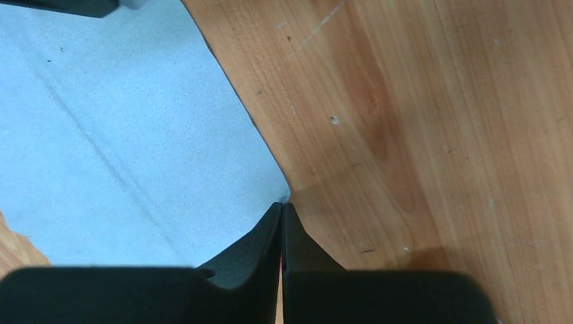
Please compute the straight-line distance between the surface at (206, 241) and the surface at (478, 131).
5.0in.

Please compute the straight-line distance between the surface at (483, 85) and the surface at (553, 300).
4.5in.

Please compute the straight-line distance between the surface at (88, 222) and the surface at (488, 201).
7.2in.

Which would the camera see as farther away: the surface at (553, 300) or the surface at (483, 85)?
The surface at (553, 300).

